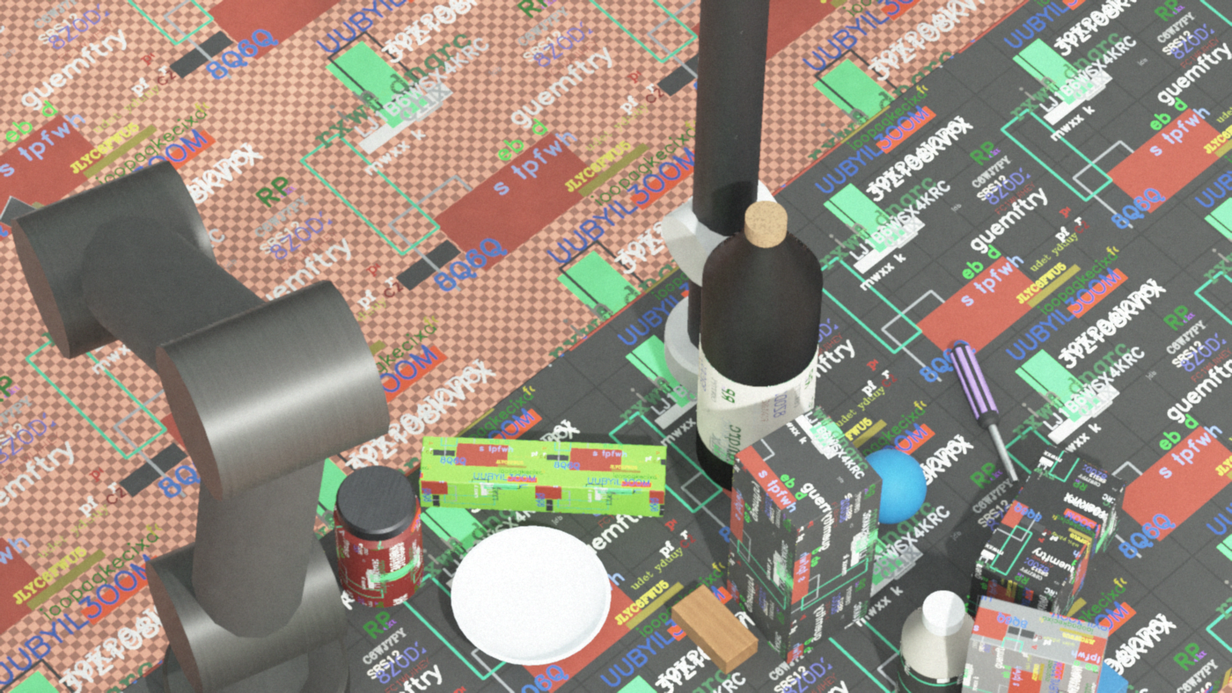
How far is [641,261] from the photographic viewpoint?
4.63 meters

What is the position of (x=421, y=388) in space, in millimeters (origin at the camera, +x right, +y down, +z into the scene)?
(-199, 43, 4544)

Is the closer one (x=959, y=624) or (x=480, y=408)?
(x=959, y=624)

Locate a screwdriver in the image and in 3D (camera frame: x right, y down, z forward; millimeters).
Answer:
(980, 400), at (281, 42, 3431)

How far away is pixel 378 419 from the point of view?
2757 mm

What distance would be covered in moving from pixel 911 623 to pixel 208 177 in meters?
1.64

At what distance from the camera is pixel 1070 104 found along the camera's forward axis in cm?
360.6

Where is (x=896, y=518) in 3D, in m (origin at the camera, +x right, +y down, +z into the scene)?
(0.211, 0.130, 3.360)

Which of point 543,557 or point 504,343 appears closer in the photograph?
point 543,557

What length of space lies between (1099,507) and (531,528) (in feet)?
1.40

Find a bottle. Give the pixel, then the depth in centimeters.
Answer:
(755, 338), 321.8 centimeters

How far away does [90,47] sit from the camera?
15.672 ft

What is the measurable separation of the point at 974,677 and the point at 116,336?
665mm

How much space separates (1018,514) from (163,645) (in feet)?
4.32

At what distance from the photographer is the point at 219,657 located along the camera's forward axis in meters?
3.15

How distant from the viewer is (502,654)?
3.31 meters

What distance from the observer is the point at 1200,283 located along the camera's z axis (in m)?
3.51

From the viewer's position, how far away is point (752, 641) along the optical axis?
3311 millimetres

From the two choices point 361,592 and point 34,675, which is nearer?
point 361,592
